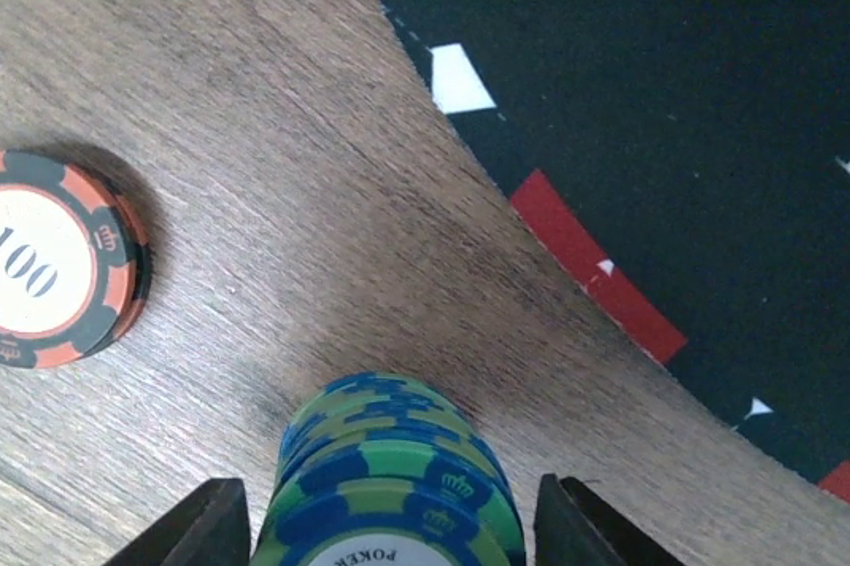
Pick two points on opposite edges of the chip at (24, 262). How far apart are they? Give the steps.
True size ≈ 3.9 cm
Opposite edges: (24, 153), (24, 366)
Apparent size = 366 - 153 = 213 px
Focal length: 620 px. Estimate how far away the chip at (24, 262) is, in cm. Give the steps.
Depth = focal length * true size / apparent size = 620 * 3.9 / 213 = 11.4 cm
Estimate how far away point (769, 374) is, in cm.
11.9
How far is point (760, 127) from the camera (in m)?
0.11
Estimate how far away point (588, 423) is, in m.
0.12
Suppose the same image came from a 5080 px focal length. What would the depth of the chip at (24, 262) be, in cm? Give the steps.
Depth = focal length * true size / apparent size = 5080 * 3.9 / 213 = 93.0 cm
